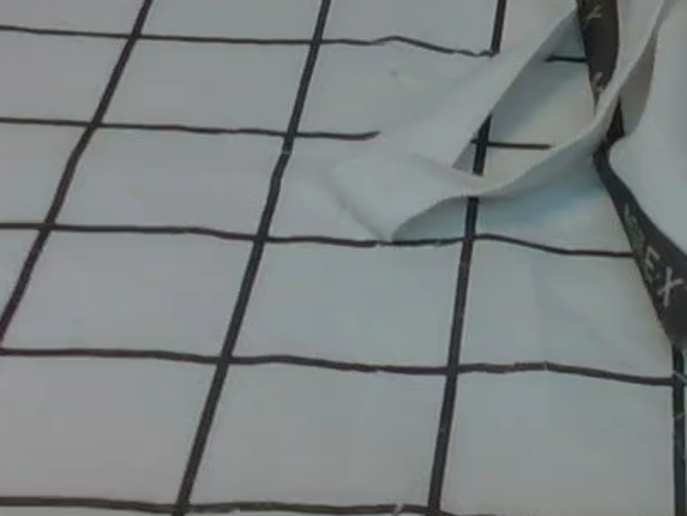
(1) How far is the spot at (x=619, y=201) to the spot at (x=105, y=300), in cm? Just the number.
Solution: 11.2
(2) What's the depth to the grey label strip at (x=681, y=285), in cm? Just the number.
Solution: 31.1
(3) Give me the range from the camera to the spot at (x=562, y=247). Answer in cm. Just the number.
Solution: 34.0
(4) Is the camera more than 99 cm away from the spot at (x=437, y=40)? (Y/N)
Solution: N
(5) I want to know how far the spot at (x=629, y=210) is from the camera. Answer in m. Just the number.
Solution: 0.332
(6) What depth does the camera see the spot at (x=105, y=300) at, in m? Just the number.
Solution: 0.338
